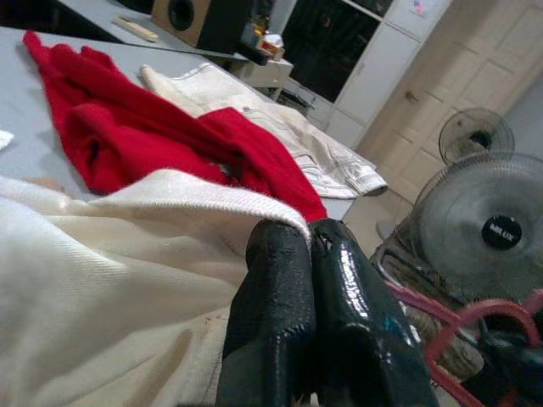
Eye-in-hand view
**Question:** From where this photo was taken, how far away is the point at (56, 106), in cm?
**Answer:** 48.4

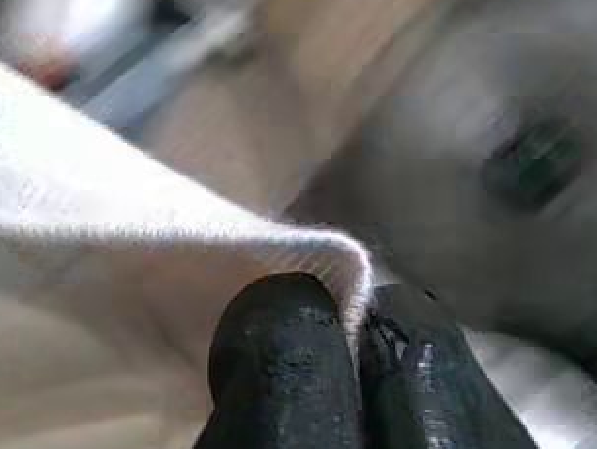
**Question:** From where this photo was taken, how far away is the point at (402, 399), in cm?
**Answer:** 6.9

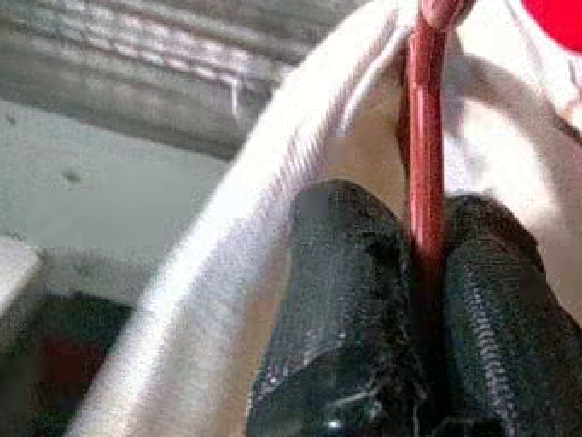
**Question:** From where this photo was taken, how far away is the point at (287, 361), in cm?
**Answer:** 6.4

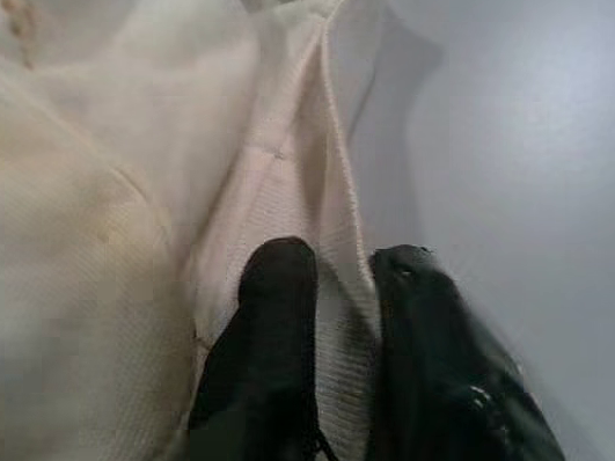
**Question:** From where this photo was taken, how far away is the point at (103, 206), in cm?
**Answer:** 9.4

